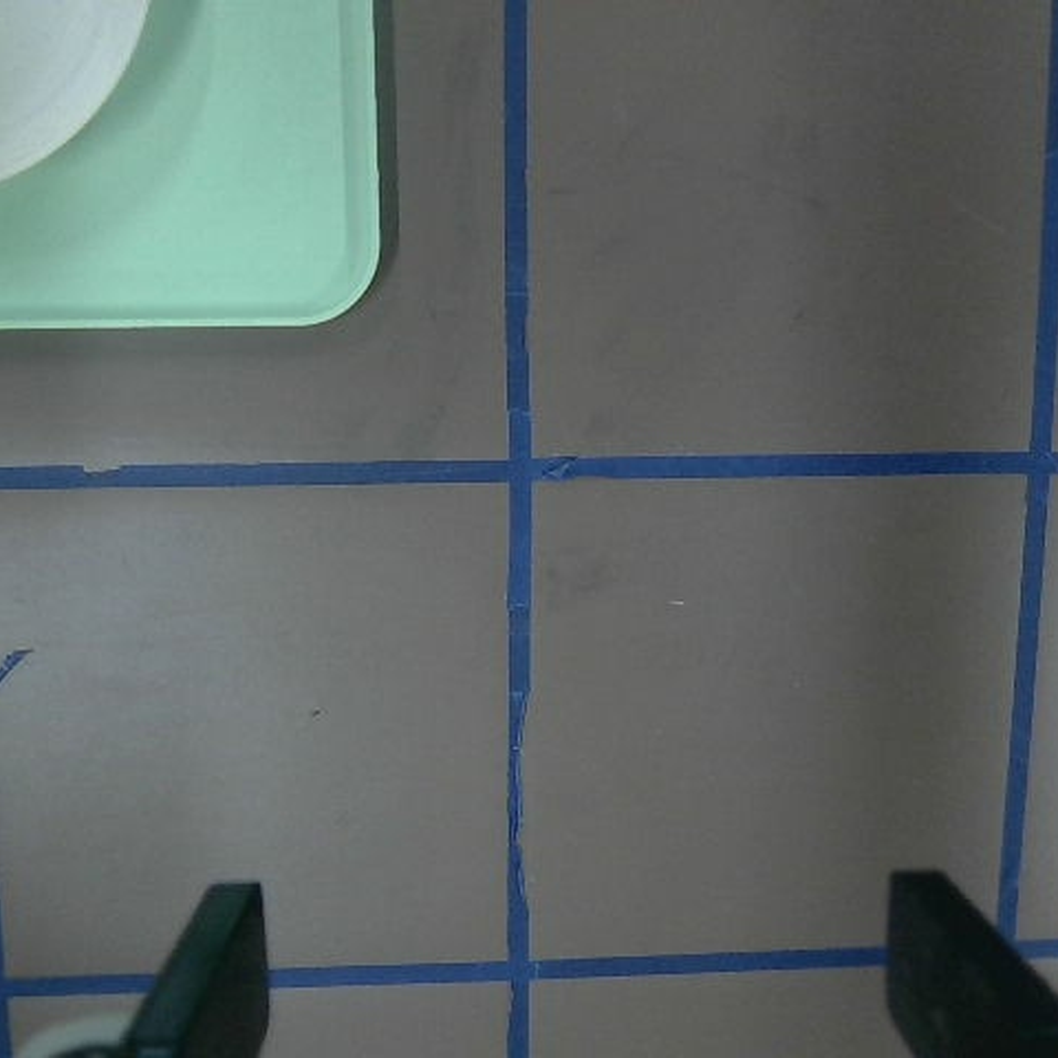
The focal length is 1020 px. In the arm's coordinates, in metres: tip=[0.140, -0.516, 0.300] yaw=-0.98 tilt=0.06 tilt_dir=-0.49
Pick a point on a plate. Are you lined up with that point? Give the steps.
Plate: at (45, 56)
Spot straight below the gripper: (489, 613)
Error right in the picture ~ -0.174 m
Error up in the picture ~ 0.236 m
Picture right, in the arm's axes = (cos(yaw), sin(yaw)) = (cos(-0.98), sin(-0.98)) = (0.557, -0.830)
Picture up, in the arm's axes = (-sin(yaw), cos(yaw)) = (0.830, 0.557)
Move = error right * picture right + error up * picture up = -0.174 * (0.557, -0.830) + 0.236 * (0.830, 0.557) = (0.099, 0.276) m
Goal = tip + move = (0.140, -0.516) + (0.099, 0.276) = (0.239, -0.240) m
Length of the move = sqrt(0.099**2 + 0.276**2) = 0.293 m
Lined up (within 0.02 m)? 0.293 >= 0.02, so no
